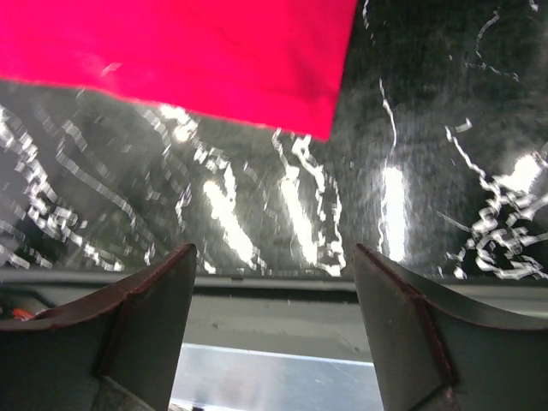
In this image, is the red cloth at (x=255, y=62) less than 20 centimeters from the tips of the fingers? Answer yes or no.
yes

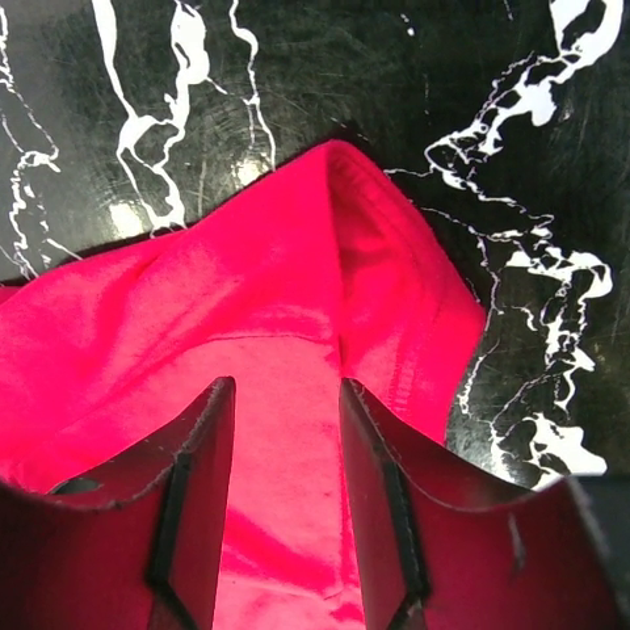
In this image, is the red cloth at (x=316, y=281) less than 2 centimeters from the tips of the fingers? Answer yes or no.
no

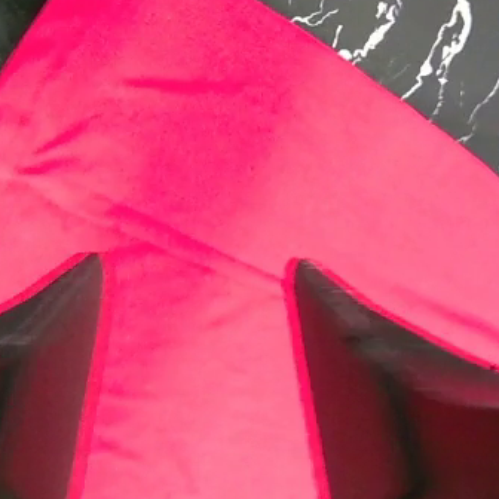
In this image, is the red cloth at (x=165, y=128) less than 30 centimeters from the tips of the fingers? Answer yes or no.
yes

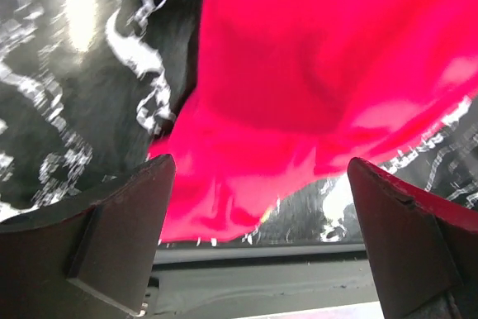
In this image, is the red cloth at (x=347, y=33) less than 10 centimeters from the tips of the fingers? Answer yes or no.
yes

